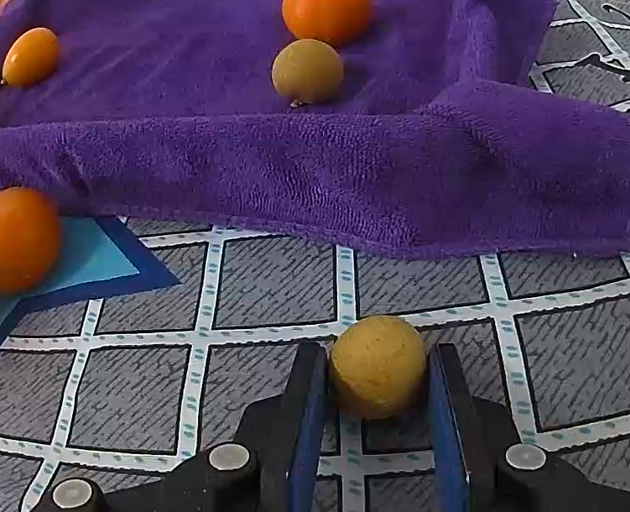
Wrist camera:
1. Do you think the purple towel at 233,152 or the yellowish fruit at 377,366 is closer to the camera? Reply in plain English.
Out of the purple towel at 233,152 and the yellowish fruit at 377,366, closest to the camera is the yellowish fruit.
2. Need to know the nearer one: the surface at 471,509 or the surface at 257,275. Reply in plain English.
Of the surface at 471,509 and the surface at 257,275, nearest the camera position is the surface at 471,509.
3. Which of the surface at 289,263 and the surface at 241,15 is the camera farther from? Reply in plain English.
Of the surface at 289,263 and the surface at 241,15, the more distant from the viewpoint is the surface at 241,15.
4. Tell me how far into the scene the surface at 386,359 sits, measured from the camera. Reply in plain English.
Looking through the camera, the surface at 386,359 is about 10.7 cm away.
